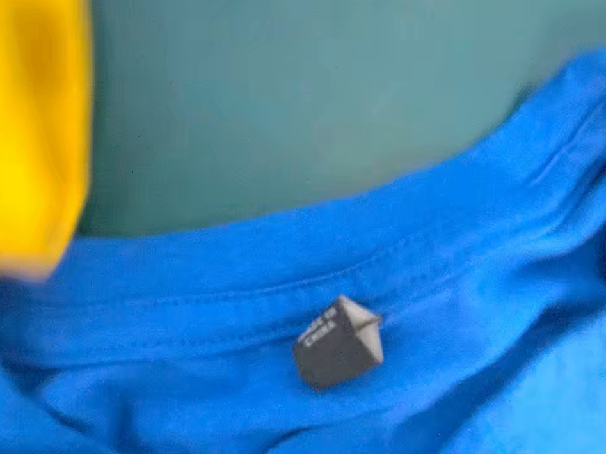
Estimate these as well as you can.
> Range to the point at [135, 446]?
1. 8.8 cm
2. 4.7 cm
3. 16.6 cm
1
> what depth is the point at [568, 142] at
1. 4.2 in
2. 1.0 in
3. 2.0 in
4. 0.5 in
1
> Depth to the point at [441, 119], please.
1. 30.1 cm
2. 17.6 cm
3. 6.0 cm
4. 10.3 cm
4
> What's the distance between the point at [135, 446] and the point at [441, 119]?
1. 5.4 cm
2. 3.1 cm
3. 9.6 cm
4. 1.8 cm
3
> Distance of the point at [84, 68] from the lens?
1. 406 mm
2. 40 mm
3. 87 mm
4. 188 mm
3
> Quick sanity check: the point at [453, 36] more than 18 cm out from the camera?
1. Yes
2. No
2
